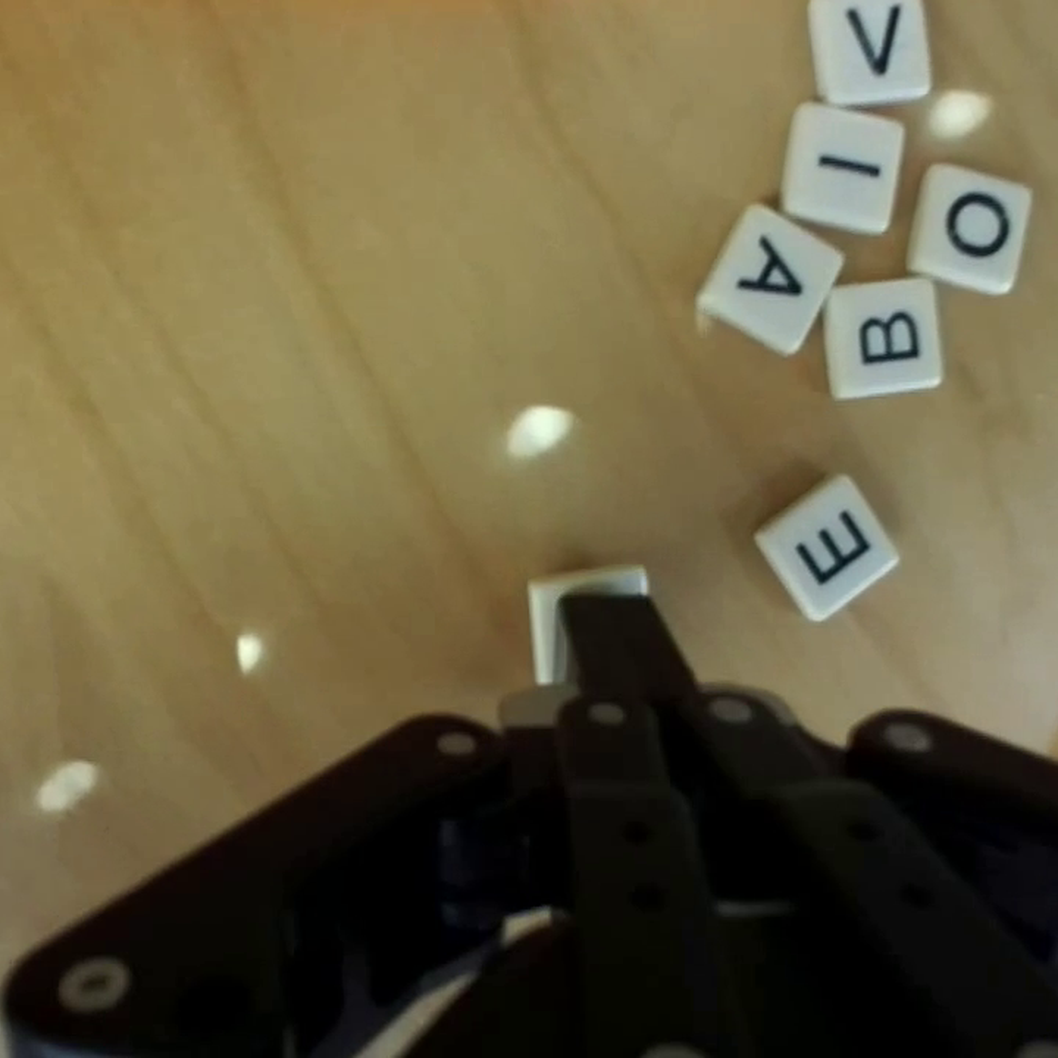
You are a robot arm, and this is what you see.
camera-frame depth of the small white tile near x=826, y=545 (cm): 18
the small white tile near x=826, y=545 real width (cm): 2
